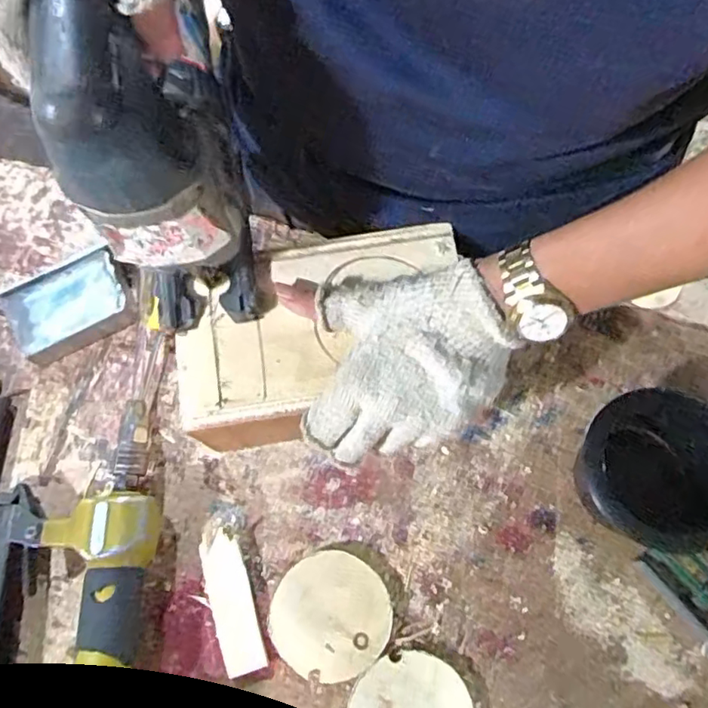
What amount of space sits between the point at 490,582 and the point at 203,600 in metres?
0.202

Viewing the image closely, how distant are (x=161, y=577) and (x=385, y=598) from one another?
0.525 ft

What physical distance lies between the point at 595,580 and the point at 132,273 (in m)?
0.431

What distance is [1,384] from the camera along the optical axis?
473 millimetres

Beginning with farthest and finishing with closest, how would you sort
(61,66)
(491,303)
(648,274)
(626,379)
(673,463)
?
(626,379)
(673,463)
(491,303)
(648,274)
(61,66)

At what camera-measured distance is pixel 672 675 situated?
1.260 feet

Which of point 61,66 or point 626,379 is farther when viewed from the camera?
point 626,379

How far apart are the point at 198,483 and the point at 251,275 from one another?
0.167 metres

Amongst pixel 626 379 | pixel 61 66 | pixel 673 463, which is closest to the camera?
pixel 61 66

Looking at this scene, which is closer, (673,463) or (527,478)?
(673,463)

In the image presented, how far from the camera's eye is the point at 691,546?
14.05 inches

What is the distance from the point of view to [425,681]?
38.4 cm

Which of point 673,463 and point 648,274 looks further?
point 673,463

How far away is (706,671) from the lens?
1.250 ft

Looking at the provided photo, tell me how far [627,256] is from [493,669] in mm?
281

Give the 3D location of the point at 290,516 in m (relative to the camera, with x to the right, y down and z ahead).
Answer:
(-0.047, 0.120, 0.433)

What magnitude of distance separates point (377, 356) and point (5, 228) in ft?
1.257

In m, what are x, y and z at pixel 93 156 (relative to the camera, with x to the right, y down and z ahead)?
(-0.103, -0.078, 0.233)

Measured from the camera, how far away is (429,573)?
0.416 metres

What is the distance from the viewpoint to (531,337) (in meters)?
0.336

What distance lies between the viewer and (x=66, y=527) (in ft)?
1.336

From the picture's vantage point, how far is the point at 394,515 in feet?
1.410

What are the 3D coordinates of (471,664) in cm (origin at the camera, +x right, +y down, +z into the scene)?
(7.9, 20.8, 39.3)
